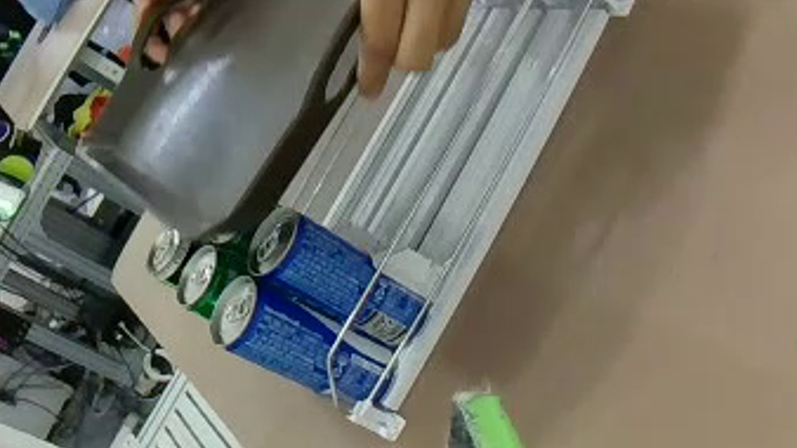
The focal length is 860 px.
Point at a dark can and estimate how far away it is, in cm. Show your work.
Location: (203, 295)
Edge pixels: (186, 307), (225, 251)
Span in the image = sqrt((225 - 186)^2 + (307 - 251)^2) = 68 px
Actual span ≈ 5.2 cm
Depth = focal length * actual span / span in the image = 860 * 5.2 / 68 = 65.8 cm
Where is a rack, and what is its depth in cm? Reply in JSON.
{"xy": [427, 170], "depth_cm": 71.1}
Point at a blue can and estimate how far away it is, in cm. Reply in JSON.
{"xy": [307, 260], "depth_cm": 56.3}
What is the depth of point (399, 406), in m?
0.607
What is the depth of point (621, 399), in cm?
45.7
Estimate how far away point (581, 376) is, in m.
0.489
